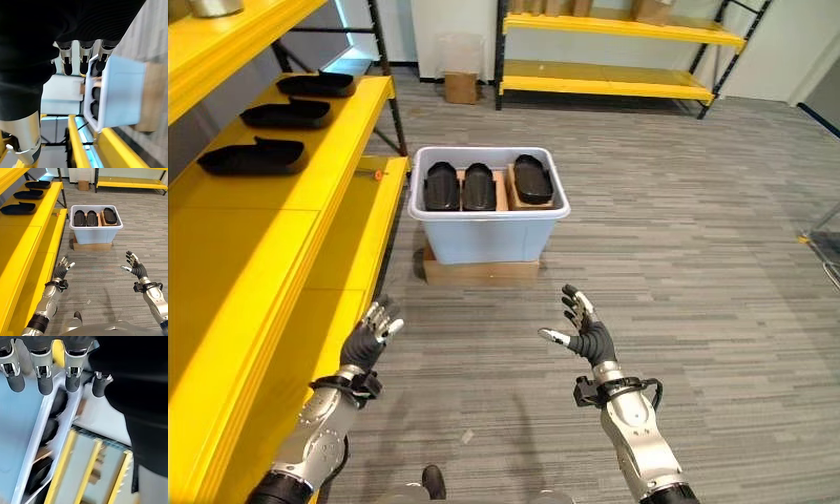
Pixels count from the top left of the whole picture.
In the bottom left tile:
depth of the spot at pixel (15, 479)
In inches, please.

21.1

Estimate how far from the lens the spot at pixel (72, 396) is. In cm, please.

84.8

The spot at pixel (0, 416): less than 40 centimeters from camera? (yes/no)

no

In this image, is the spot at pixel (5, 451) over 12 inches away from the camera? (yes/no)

yes

